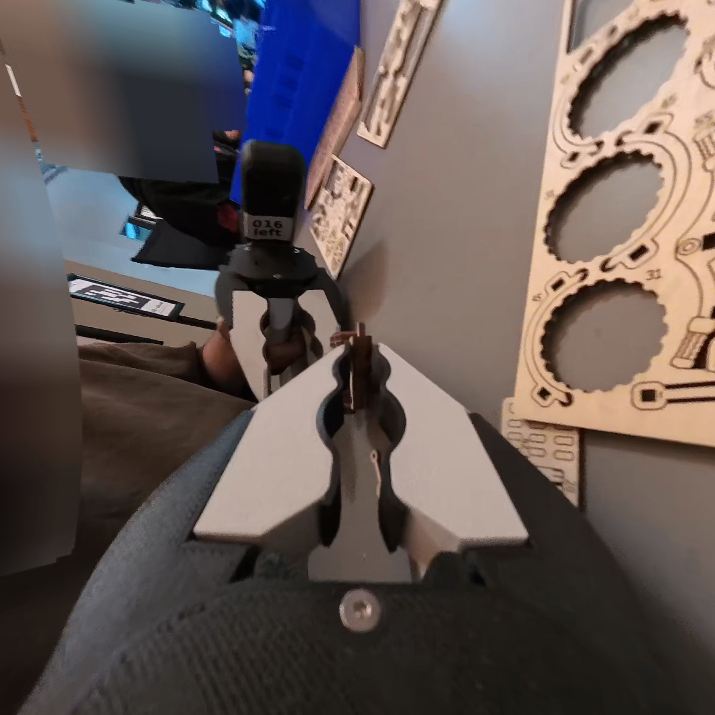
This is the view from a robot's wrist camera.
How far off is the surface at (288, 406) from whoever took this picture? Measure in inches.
4 inches.
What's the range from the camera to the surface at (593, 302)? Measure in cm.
11 centimeters.
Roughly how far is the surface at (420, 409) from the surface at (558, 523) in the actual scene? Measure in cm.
4 centimeters.
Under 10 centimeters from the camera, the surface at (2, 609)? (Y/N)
N.
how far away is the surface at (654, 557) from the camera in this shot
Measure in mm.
80 millimeters.
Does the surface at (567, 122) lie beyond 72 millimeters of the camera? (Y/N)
Y.
